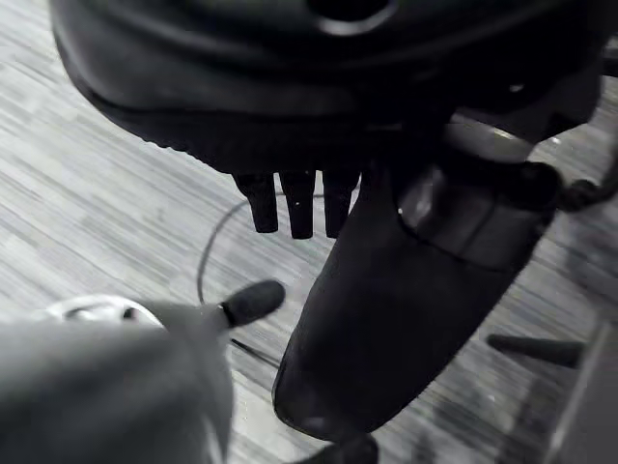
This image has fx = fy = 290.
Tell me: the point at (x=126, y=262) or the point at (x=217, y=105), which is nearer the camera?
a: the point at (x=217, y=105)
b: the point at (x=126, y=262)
a
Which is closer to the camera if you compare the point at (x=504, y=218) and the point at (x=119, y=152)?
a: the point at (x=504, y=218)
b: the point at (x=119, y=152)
a
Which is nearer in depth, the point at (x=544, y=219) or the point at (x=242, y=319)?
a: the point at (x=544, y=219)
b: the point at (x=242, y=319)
a
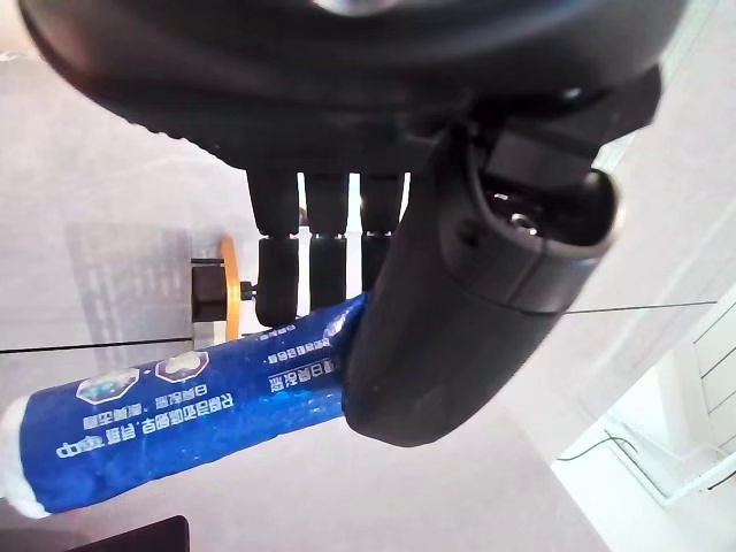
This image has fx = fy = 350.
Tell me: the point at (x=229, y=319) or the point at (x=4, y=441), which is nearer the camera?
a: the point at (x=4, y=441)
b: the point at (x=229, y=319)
a
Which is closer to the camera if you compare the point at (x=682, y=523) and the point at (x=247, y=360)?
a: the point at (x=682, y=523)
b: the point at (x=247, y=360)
b
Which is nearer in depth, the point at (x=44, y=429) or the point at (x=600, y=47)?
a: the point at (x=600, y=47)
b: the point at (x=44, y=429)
a
